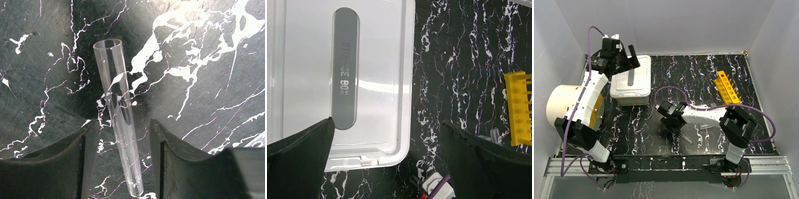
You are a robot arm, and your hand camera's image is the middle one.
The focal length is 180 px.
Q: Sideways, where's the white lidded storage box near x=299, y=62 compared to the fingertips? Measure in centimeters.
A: left by 11.2
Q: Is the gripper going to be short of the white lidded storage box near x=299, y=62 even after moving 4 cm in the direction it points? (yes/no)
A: Yes
